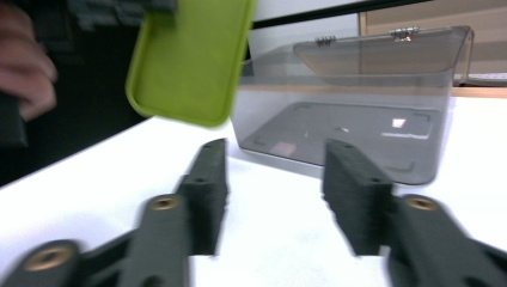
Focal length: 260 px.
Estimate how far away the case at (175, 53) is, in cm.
18.9
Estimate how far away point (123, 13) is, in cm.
18.4
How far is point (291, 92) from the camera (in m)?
0.246
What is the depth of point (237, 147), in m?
0.353
